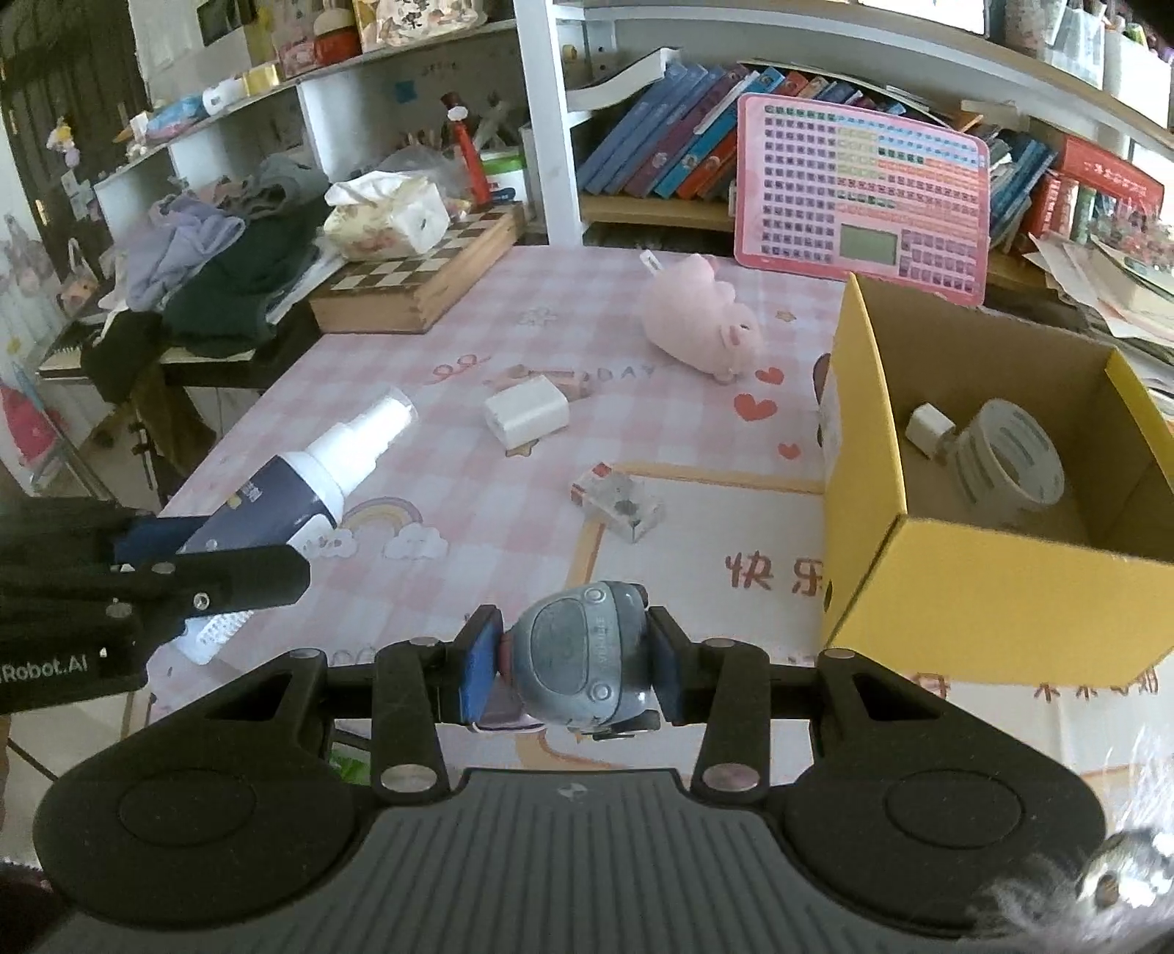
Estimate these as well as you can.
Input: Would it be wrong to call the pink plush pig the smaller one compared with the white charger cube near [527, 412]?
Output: Yes
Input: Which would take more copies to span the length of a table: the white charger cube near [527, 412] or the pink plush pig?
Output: The white charger cube
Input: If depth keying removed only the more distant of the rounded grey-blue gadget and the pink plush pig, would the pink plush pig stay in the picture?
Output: No
